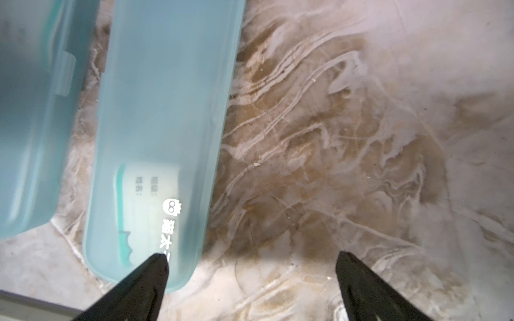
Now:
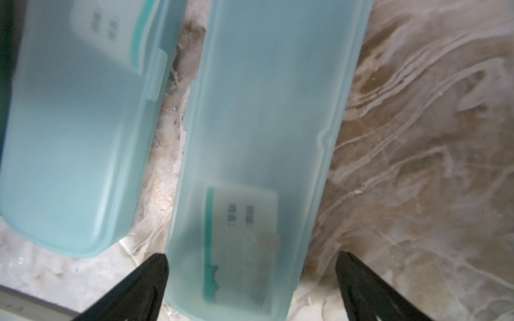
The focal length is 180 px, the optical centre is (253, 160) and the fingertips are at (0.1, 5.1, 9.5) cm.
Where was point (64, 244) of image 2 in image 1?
out of view
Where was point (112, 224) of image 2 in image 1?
[29, 205]
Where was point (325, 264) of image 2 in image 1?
[234, 229]
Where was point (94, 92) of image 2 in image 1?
[8, 88]
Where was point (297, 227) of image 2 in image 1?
[195, 193]
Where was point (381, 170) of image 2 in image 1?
[273, 145]
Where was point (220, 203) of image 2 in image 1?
[129, 177]
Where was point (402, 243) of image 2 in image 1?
[295, 205]
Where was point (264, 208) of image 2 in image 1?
[166, 178]
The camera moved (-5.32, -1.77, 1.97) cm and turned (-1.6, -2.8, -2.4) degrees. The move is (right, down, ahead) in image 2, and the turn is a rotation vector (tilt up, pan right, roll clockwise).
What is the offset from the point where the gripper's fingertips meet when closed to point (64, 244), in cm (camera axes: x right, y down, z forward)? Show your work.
Same point in image 1: out of view, so can't triangulate
Depth by eye ~ 10.5 cm
Right of the camera ~ -11.0 cm
Down from the camera ~ 4.6 cm
Offset = (right, down, depth) - fingertips = (-11.0, 4.6, 10.5) - (0.1, 5.1, 9.5) = (-11.1, -0.5, 1.0) cm
Between the fingers? no
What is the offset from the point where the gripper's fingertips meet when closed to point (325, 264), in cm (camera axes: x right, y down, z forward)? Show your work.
Same point in image 1: (234, 229)
Lens distortion: small
Without the rotation = (234, 229) rotated by (1.6, 2.8, 2.4) degrees = (240, 222)
Parallax in x = 240 - 325 = -85 px
Pixels from centre = 240 - 253 = -13 px
Depth = (focal length * move right - pixels from centre * move ahead) / parallax = (180 * (-5.32) - (-13) * 1.97) / (-85) = (-957.6 - (-25.61)) / (-85) = -931.99 / (-85) = 11.0 cm
Right of the camera ~ 4.4 cm
Down from the camera ~ 6.0 cm
Offset = (right, down, depth) - fingertips = (4.4, 6.0, 11.0) - (0.1, 5.1, 9.5) = (4.3, 0.9, 1.5) cm
Between the fingers? maybe
